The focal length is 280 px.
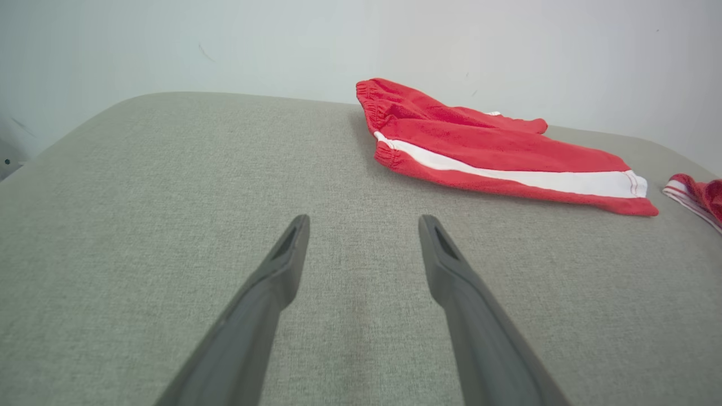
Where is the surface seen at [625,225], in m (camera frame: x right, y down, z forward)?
(0.265, 0.031, 0.262)

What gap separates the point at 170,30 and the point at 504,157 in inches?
24.45

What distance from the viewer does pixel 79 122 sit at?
1.945ft

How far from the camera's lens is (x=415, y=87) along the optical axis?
23.79 inches

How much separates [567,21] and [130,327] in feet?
2.65

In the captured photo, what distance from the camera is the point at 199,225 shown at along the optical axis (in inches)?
7.98

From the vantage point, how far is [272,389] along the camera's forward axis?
0.470ft

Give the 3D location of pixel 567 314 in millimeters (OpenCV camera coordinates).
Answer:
(147, 85, 187)

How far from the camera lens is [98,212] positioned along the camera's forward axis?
0.20 m

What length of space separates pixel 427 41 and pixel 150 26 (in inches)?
20.99

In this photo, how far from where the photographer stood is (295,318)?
16.6 centimetres

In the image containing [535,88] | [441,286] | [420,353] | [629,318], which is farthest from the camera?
[535,88]

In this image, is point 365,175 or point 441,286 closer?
point 441,286

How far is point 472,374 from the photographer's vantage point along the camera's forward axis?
2.49 inches

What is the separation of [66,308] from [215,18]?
539mm

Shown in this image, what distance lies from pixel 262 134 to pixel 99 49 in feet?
1.65

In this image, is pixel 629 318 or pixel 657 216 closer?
pixel 629 318

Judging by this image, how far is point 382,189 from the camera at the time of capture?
0.25 meters

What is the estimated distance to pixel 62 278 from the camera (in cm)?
16.1

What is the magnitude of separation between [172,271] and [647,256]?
387 mm

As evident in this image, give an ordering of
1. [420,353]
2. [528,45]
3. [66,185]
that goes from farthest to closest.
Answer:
[528,45], [66,185], [420,353]

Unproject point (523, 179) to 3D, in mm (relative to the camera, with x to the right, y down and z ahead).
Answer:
(164, -15, 273)

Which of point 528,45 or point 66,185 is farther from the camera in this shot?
point 528,45
